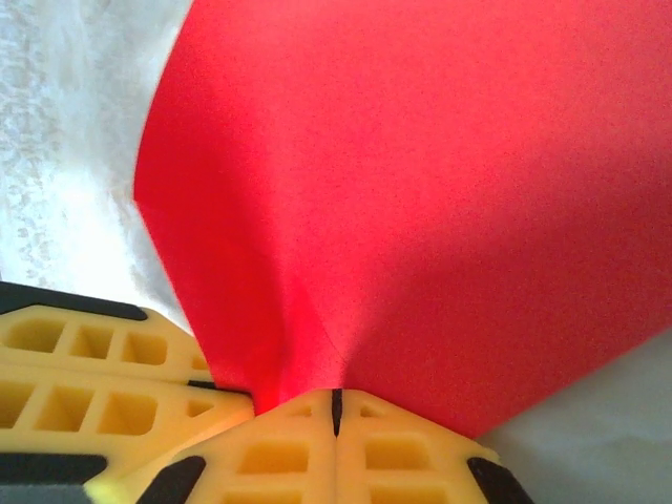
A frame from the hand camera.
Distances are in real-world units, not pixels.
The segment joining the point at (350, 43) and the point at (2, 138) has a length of 0.41 m.
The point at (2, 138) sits 0.35 m from the camera.
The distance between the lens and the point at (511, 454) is 0.07 m.
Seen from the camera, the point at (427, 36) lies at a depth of 0.07 m.
